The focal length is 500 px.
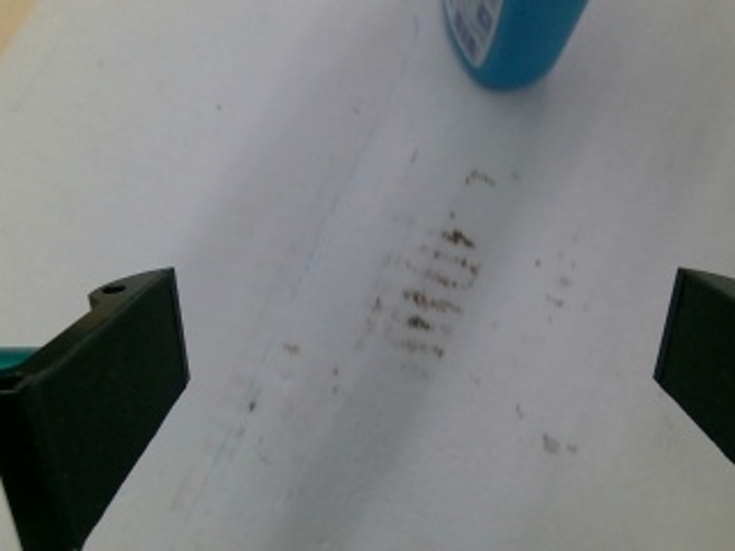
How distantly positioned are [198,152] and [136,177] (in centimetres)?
3.4

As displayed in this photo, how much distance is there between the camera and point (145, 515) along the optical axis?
225mm

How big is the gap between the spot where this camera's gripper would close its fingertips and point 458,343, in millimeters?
126

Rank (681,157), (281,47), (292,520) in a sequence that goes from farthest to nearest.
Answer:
(281,47), (681,157), (292,520)

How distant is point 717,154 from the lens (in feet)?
0.802

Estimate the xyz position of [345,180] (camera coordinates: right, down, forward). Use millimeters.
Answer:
(-11, -48, 251)

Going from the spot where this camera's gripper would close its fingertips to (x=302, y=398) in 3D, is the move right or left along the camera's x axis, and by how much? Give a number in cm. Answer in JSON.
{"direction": "left", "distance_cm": 4.2}

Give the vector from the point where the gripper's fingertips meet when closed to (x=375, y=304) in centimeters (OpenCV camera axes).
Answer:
(-0.8, 0.6, 12.5)

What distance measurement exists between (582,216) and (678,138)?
6.6 centimetres

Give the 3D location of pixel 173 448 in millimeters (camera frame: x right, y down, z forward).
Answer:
(-89, 80, 230)

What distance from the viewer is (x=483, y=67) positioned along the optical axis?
0.241 m

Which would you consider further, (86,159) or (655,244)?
(86,159)

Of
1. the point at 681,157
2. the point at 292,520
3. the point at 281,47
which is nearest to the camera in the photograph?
the point at 292,520

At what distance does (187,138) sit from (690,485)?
0.291 metres

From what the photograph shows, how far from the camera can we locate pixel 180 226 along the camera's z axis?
25.0 centimetres

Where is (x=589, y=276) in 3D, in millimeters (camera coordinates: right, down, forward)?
(106, 1, 237)

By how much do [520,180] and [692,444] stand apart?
5.70 inches

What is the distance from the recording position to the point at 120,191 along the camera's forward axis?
25.6 centimetres

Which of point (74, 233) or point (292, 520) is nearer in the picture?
point (292, 520)

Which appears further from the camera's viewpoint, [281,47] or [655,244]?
[281,47]

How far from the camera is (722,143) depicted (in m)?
0.245

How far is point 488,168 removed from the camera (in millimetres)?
249

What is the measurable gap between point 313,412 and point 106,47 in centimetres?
22.5

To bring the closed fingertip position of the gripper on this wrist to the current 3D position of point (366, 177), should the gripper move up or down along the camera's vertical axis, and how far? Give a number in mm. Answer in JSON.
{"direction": "up", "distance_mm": 57}

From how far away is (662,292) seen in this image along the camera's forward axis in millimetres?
234

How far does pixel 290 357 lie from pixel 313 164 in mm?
97

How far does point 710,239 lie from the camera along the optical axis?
0.777 feet
